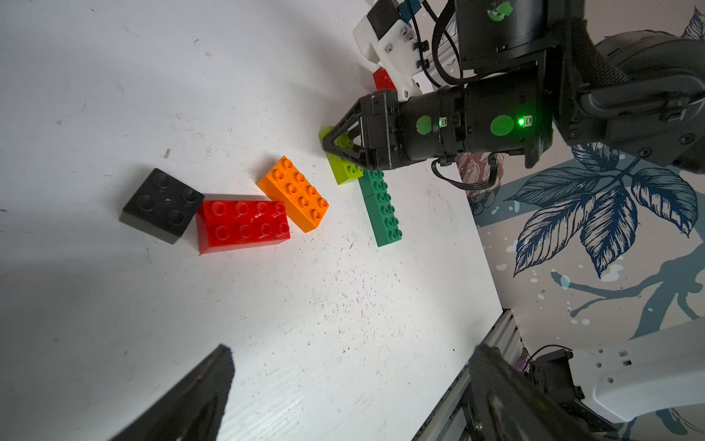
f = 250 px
> If a sheet slid horizontally across the camera's lens and covered the glossy black square brick seen at (160, 208) before the orange brick seen at (285, 184), which side did it come in from, right or left?
left
> In a depth map coloured red for near and blue for far, would the glossy black square brick seen at (160, 208) be redder than the orange brick seen at (285, 184)?
yes
> Suppose the camera were aimed squarely at the glossy black square brick seen at (160, 208). Which way, right or left, should it pan to center the orange brick seen at (285, 184)?
right
> If a second camera were placed far out along the first camera's view direction, facing back at it, which object would it see as more distant, the orange brick seen at (285, 184) or the glossy black square brick seen at (160, 208)?
the glossy black square brick
